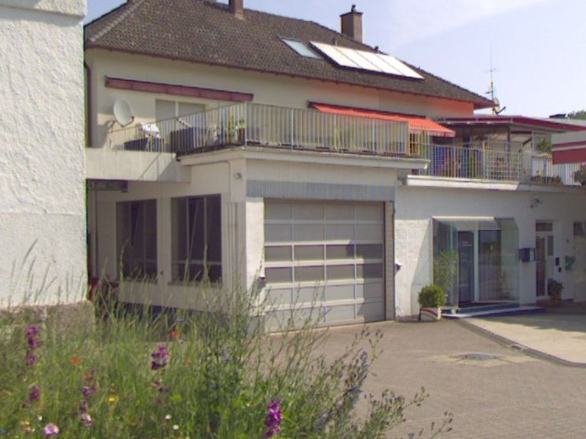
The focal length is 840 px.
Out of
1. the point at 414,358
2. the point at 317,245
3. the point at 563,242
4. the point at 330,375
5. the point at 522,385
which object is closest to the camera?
the point at 522,385

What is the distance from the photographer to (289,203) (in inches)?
776

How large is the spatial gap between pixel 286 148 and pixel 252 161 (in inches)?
33.4

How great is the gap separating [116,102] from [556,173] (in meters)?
16.0

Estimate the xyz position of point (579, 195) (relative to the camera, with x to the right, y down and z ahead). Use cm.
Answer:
(946, -75, 2791)

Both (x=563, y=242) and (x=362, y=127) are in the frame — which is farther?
(x=563, y=242)

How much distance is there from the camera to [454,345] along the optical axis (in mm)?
16703

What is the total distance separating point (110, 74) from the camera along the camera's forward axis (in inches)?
940

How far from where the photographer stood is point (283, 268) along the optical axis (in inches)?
773

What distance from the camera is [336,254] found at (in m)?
20.7

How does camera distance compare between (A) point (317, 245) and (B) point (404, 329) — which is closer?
(B) point (404, 329)

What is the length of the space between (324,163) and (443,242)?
19.1 ft

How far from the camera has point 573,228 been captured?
27646mm

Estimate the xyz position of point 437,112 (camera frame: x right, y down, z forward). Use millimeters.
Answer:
(5655, -4034, 33155)

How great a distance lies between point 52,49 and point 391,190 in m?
14.8

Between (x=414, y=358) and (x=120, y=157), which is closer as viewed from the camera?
(x=414, y=358)

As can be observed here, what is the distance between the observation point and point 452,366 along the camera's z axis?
13650 millimetres

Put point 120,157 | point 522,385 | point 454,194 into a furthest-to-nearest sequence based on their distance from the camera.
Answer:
point 454,194, point 120,157, point 522,385

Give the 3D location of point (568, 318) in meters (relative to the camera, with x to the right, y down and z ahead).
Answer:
(7.03, 2.46, 21.50)

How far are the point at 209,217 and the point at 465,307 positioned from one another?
7669 millimetres

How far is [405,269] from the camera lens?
72.0ft

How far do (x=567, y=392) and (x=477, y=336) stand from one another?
7201 mm

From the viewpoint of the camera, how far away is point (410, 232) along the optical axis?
22.1m
